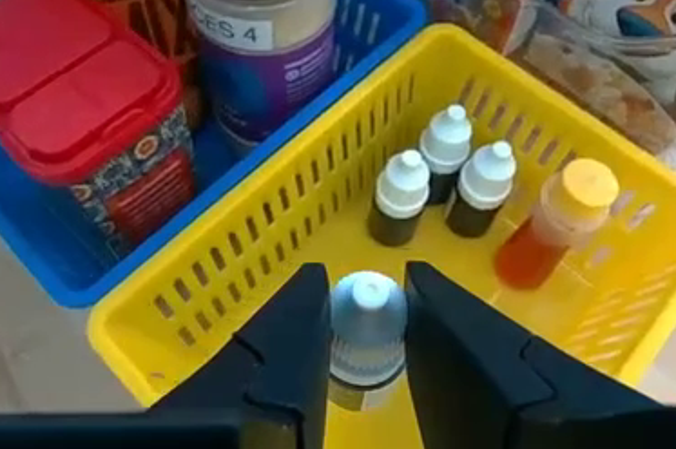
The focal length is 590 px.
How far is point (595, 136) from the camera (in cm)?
18.4
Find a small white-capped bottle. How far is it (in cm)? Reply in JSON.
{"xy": [488, 172], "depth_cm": 19.1}
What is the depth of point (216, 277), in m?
0.18
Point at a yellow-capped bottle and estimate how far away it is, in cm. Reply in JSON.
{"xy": [580, 191], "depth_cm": 16.2}
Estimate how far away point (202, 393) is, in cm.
6.1
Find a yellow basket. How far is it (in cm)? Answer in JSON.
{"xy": [608, 306], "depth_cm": 19.2}
